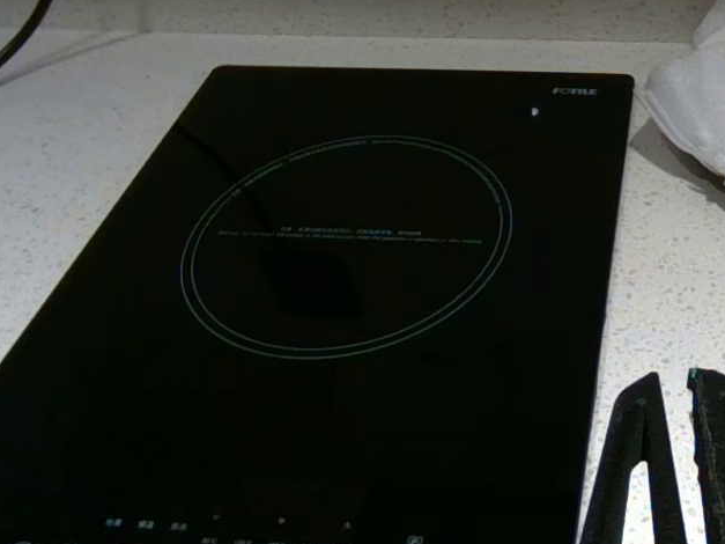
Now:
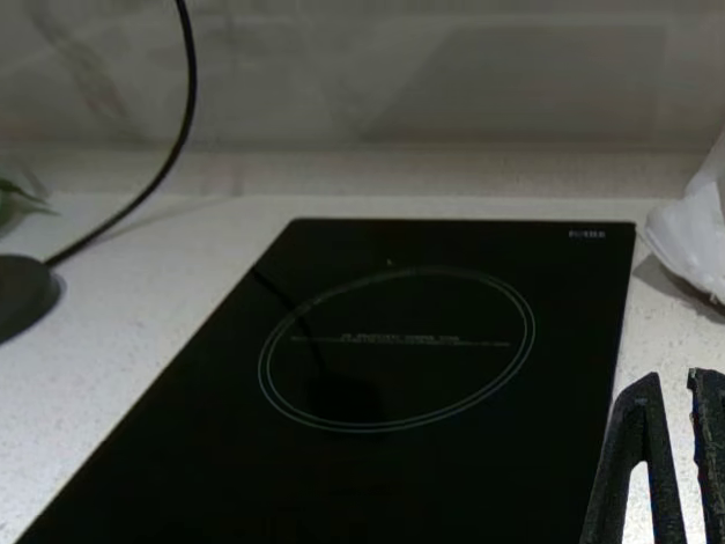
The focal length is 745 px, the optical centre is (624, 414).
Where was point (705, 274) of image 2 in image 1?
[720, 154]
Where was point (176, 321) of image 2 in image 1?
[79, 206]
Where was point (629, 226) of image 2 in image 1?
[625, 80]
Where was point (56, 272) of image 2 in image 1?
out of view
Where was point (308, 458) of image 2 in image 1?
[244, 394]
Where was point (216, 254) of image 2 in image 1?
[124, 114]
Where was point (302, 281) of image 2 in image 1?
[229, 154]
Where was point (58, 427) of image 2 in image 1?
out of view
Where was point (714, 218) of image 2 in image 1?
out of view
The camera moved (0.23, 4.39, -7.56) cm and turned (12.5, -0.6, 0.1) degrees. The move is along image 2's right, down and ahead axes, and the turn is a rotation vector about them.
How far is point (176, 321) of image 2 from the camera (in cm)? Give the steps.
Same point in image 1: (79, 206)
Lens distortion: small
Corrected for the turn = (79, 206) rotated by (-12.5, 0.6, -0.1) degrees = (109, 375)
Parallax in x = 109 - 176 = -67 px
Pixels from centre = 109 - 624 = -515 px
Depth = (focal length · move right - pixels from centre · move ahead) / parallax = (745 · 0.23 - (-515) · (-7.56)) / (-67) = (171.35 - 3893.4) / (-67) = -3722.05 / (-67) = 55.6 cm
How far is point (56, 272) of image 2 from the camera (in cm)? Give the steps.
Same point in image 1: out of view, so can't triangulate
Estimated depth ≈ 62.0 cm
